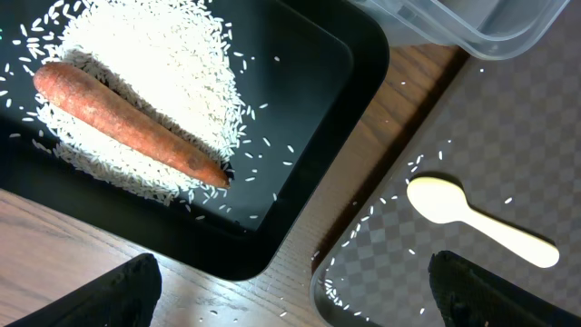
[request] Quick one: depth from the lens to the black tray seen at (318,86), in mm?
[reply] 206 millimeters.
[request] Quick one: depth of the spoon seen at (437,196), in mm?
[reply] 236 millimeters.
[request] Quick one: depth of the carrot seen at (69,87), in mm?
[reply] 168 millimeters.
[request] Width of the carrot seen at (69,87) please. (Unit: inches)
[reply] 0.9 inches.
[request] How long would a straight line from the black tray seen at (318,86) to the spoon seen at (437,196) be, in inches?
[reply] 5.1 inches.
